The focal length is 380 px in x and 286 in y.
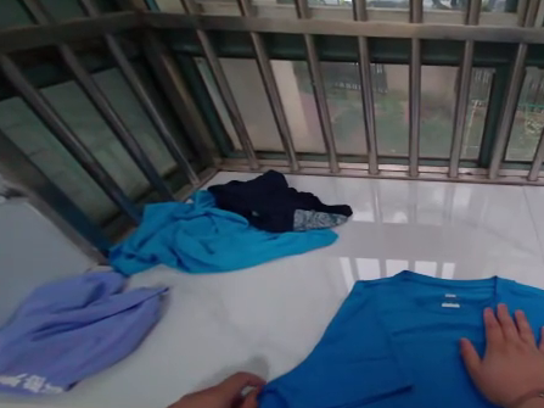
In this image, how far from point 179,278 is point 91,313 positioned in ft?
0.497

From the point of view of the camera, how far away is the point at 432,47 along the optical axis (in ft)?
2.231

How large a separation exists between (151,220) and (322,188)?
0.385m

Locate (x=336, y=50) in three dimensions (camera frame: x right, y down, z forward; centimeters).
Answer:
(12.6, -41.0, 79.3)

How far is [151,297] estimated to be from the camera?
693 millimetres

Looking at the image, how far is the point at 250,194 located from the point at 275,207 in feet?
0.218

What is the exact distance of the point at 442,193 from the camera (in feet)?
3.090

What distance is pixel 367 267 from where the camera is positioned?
1345 millimetres

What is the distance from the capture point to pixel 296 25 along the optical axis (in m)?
0.735

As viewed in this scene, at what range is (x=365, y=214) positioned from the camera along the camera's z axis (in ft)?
3.647

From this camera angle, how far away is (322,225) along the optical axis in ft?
2.624

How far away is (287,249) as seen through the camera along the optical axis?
770 mm

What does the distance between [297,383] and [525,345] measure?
316mm

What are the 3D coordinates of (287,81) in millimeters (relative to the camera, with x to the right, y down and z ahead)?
(96, -899, 2277)

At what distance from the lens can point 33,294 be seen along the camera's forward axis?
770 millimetres

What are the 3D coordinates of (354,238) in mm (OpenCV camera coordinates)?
(256, 150, 1238)
